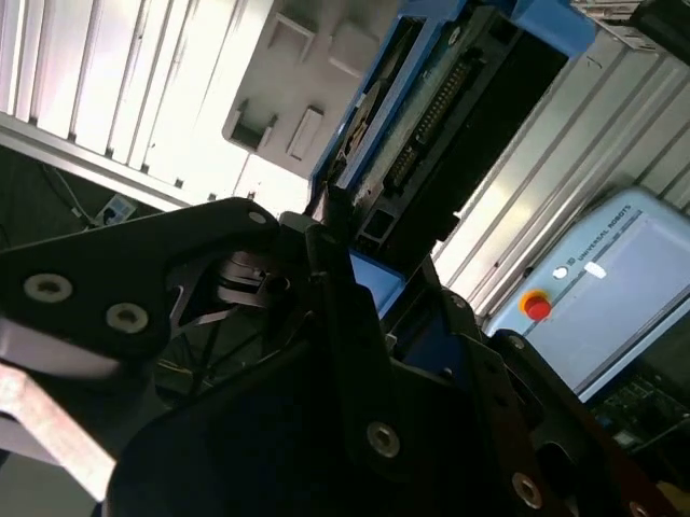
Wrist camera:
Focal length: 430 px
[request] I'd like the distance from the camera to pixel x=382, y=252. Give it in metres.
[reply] about 0.134m
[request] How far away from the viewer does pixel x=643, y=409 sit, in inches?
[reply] about 70.5in
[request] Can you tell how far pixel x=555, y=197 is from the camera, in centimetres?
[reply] about 50.9cm
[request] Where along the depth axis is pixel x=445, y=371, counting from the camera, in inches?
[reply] about 4.2in
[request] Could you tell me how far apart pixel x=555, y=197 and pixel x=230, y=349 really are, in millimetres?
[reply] about 1327mm
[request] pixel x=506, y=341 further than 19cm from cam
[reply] no
